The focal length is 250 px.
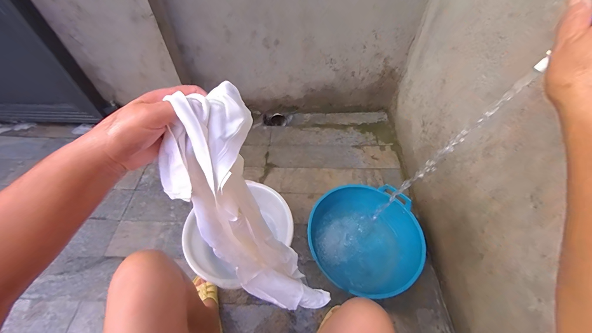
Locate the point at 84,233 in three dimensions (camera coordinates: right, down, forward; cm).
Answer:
(-87.8, 27.6, 104.1)

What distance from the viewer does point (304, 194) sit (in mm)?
1152

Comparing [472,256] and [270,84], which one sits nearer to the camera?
[472,256]

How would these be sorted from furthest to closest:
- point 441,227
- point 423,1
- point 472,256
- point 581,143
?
point 423,1, point 441,227, point 472,256, point 581,143

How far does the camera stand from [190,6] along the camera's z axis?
3.378ft

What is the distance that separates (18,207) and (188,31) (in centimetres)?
108.3

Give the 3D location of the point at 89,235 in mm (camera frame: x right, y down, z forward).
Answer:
(-861, 286, 1048)

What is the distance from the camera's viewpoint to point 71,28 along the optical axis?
103.6cm

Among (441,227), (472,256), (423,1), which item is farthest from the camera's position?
(423,1)

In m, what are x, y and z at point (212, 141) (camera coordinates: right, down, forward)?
(-0.091, -0.028, 0.274)

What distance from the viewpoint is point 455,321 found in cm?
84.6

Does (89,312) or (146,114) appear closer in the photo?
(146,114)

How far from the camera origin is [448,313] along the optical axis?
2.871 ft

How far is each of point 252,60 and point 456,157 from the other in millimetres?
982

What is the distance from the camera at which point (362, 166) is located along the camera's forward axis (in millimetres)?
1260

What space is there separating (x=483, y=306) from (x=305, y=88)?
3.830ft

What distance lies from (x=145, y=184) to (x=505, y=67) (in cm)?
140.2

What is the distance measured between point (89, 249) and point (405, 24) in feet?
5.33

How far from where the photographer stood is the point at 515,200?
615 millimetres

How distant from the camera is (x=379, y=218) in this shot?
97.5 cm

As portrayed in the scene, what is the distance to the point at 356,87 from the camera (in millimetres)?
1369

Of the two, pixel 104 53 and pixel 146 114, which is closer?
pixel 146 114

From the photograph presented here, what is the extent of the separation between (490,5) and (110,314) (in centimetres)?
117.3
